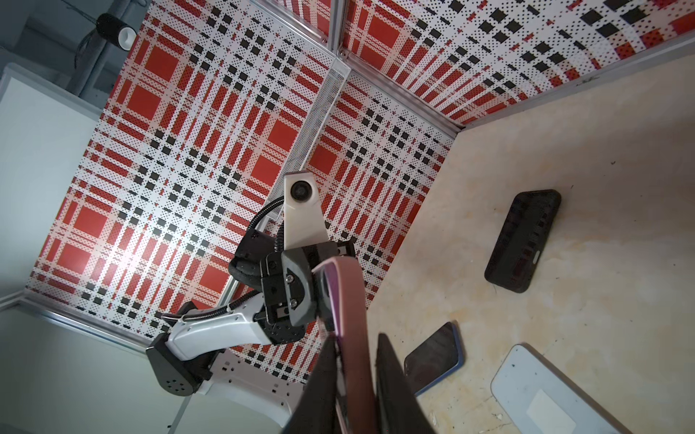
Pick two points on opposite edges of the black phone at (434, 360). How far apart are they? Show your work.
True size ~ 7.1 cm
Edge pixels: (422, 342), (446, 376)
Apparent size = sqrt((446 - 422)**2 + (376 - 342)**2) = 42 px
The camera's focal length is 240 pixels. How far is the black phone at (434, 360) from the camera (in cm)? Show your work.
Distance = focal length * true size / apparent size = 240 * 7.1 / 42 = 40.6 cm
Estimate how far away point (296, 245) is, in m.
0.263
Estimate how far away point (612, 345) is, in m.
0.231
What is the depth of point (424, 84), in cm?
69.6
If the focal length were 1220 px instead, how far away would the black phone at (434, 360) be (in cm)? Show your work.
Distance = focal length * true size / apparent size = 1220 * 7.1 / 42 = 206.2 cm
